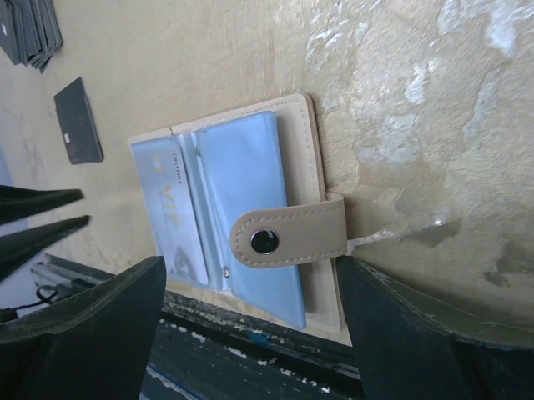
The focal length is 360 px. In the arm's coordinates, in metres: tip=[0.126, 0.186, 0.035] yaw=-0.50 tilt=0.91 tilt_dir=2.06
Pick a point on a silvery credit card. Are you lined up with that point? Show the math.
Silvery credit card: at (156, 153)
Going straight down, the gripper lands at: (299, 245)
Gap right in the image ≈ -0.101 m
Gap up in the image ≈ 0.029 m
Image right, in the arm's axes = (cos(yaw), sin(yaw)) = (cos(-0.50), sin(-0.50)) = (0.878, -0.479)
Image up, in the arm's axes = (-sin(yaw), cos(yaw)) = (0.479, 0.878)
Move = gap right × image right + gap up × image up = -0.101 × (0.878, -0.479) + 0.029 × (0.479, 0.878) = (-0.075, 0.074) m
New position = tip + move = (0.126, 0.186) + (-0.075, 0.074) = (0.051, 0.260) m
Length of the move = √((-0.075)² + 0.074²) = 0.105 m
Lined up (within 0.02 m)? 0.105 ≥ 0.02, so no
